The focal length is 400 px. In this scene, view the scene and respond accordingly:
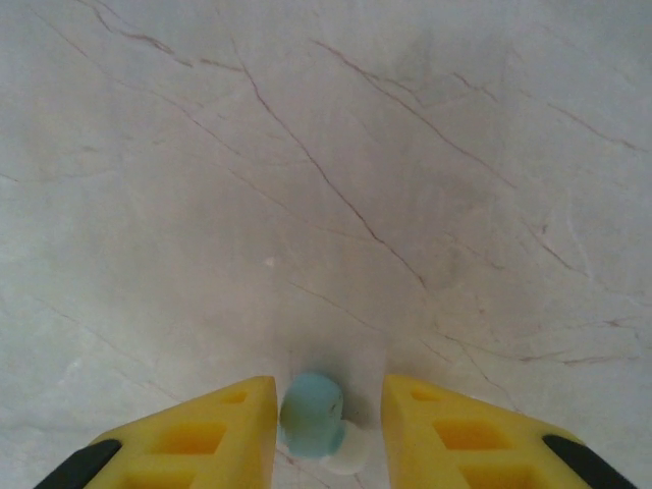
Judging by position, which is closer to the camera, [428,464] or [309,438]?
[428,464]

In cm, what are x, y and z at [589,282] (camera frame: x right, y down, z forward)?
(5.4, 0.7, 8.0)

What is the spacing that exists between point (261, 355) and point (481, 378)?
0.054m

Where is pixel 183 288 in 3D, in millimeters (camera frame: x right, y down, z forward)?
(-36, 11, 104)

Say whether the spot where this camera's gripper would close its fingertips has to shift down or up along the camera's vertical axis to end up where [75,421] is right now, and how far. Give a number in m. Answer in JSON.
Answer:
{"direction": "down", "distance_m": 0.023}

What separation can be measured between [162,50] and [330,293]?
0.065 metres

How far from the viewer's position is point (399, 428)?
73mm

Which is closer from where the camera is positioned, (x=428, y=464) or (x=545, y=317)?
(x=428, y=464)

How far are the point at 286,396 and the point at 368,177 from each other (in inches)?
2.17

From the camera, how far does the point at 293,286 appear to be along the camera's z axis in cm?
9.6

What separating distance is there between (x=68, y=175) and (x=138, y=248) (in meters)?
0.025

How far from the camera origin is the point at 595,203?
0.075 meters

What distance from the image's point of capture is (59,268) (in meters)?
0.112

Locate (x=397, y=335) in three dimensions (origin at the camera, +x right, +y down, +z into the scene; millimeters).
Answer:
(18, 21, 94)

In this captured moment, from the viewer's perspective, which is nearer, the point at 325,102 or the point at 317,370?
the point at 325,102

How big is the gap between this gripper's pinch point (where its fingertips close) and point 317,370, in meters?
0.010

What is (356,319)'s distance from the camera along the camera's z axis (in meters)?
0.095

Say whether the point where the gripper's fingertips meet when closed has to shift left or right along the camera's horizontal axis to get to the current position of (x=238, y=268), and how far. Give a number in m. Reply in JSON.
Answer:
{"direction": "left", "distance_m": 0.022}

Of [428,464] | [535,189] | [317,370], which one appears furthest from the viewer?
[317,370]

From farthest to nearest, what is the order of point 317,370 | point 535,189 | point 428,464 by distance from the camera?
point 317,370 → point 535,189 → point 428,464

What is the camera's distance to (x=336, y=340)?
3.86 inches

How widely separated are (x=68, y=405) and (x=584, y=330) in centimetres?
15.0

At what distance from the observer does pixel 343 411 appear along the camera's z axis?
105 millimetres

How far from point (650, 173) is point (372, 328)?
0.203ft

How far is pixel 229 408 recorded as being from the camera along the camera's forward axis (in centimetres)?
7.4

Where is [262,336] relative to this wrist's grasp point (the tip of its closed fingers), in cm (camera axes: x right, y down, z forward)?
(-1.7, -1.2, 1.0)

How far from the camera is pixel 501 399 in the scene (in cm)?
9.3
